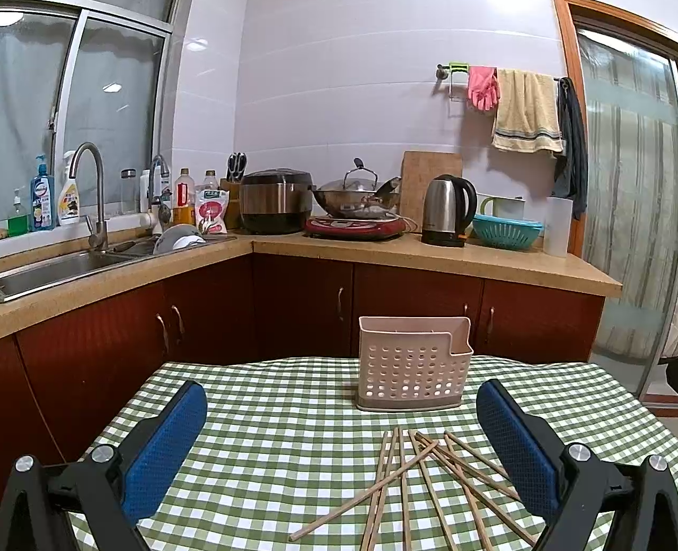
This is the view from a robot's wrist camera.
### Between the wok at (355, 196) and the green checked tablecloth at (279, 459), what's closest to the camera?
the green checked tablecloth

### Is it more than 2000 millimeters from the camera to the teal colander at (507, 230)? Reply YES or NO.
NO

### how far is the kettle at (448, 210) from the pale pink perforated utensil holder at (412, 361) in real life
roughly 664 millimeters

### What's nearer the camera in this picture, the pale pink perforated utensil holder at (412, 361) or the kettle at (448, 210)?
the pale pink perforated utensil holder

### From the camera, how far is the rice cooker at (276, 199)?
roughly 1144 millimeters

### Let me know the depth of the point at (121, 324).
roughly 604 millimeters

